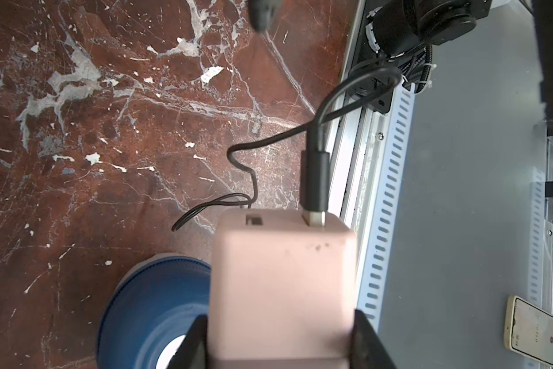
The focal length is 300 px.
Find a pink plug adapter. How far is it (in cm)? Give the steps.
Location: (283, 267)
Opposite edges: (209, 303), (353, 311)
Size in pixels = sqrt((353 - 209)^2 + (311 - 303)^2) = 144 px
True size: about 3.9 cm
Distance = focal length * true size / size in pixels = 300 * 3.9 / 144 = 8.1 cm
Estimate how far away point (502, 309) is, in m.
0.48
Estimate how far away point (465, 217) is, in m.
0.46
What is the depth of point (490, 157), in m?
0.51
